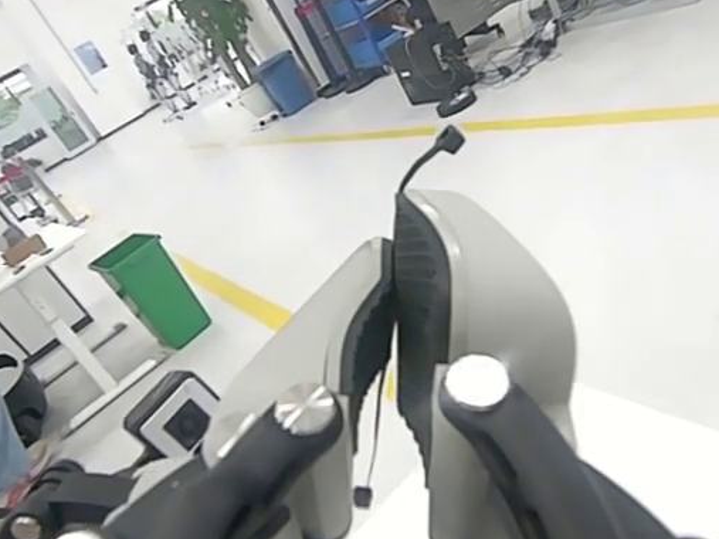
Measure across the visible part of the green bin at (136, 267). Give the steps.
Physical span ~ 49.6 cm
Edge pixels: (116, 244), (200, 333)
Apparent span = sqrt((200 - 116)**2 + (333 - 244)**2) = 122 px
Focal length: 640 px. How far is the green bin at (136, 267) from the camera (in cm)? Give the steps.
Depth = focal length * physical span / apparent span = 640 * 49.6 / 122 = 260.2 cm
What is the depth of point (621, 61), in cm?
301.5
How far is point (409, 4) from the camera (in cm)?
401.9
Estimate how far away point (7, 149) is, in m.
6.462
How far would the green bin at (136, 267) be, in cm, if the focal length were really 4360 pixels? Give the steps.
Depth = focal length * physical span / apparent span = 4360 * 49.6 / 122 = 1772.6 cm
